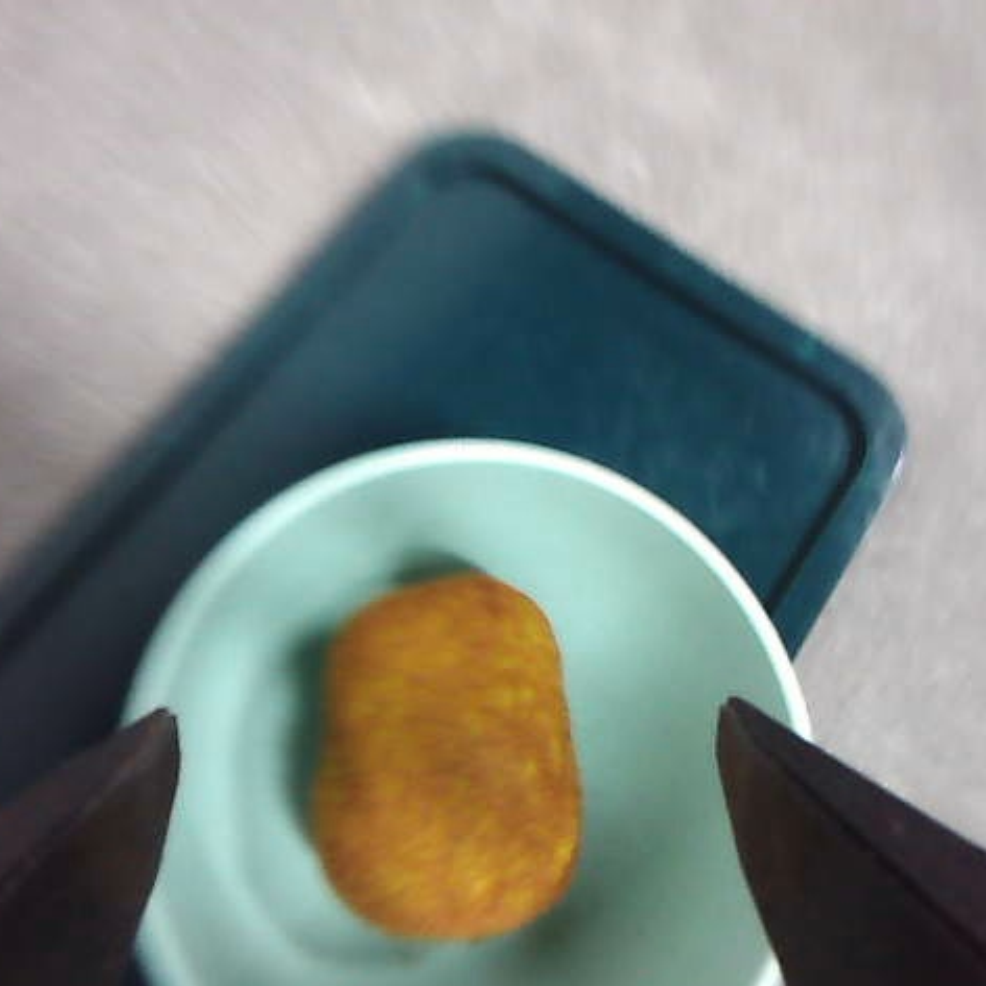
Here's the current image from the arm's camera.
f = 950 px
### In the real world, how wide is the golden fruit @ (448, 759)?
2.0in

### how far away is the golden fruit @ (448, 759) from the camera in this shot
7.1in

